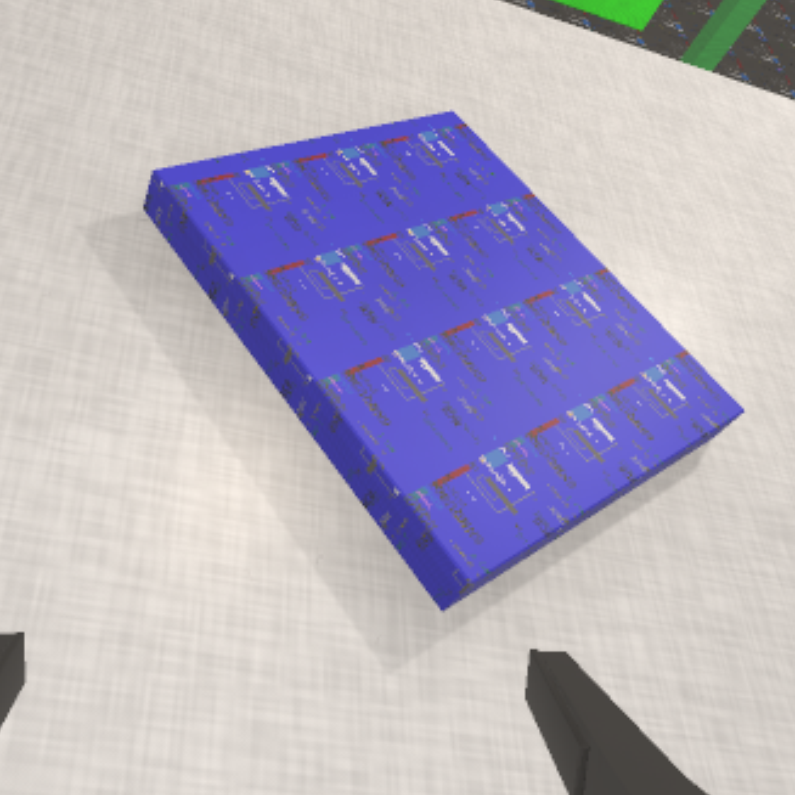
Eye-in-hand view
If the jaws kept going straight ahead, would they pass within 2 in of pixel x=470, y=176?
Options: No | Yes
No
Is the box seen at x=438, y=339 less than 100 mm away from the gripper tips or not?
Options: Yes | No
No
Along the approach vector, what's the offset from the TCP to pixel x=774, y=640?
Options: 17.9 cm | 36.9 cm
17.9 cm
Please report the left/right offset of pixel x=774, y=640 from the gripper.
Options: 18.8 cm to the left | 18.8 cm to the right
18.8 cm to the right
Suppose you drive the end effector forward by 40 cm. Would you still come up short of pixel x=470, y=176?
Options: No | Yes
No
